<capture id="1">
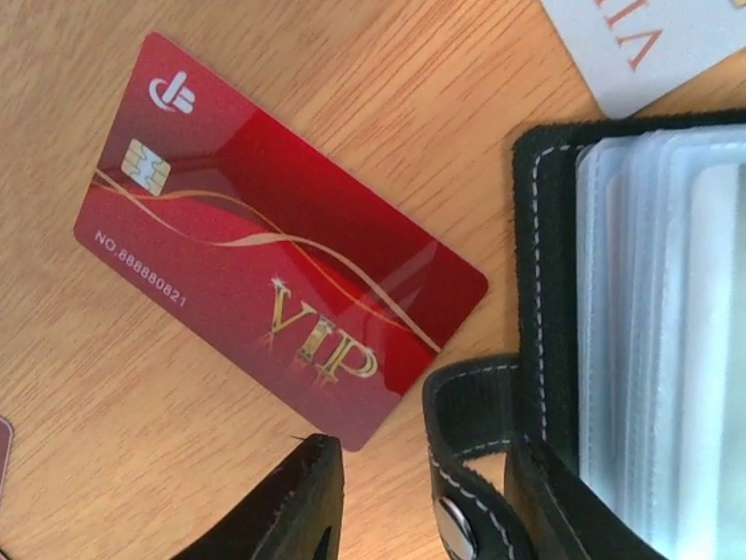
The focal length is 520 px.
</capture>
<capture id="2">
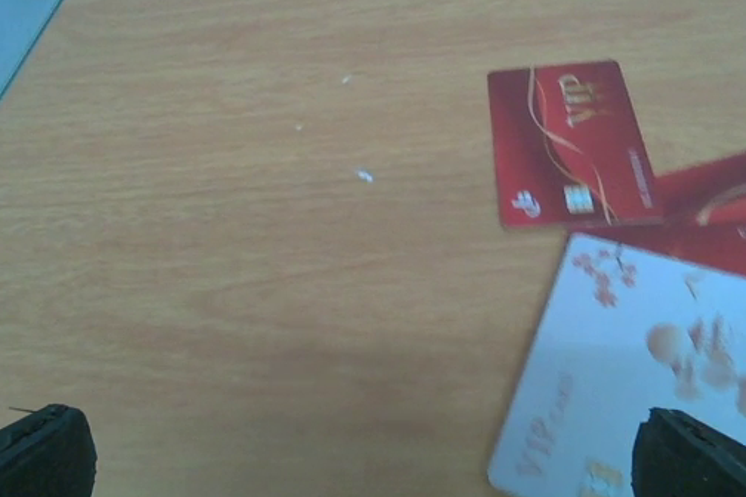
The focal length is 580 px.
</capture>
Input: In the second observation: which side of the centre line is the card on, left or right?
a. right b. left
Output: a
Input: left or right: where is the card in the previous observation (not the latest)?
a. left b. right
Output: a
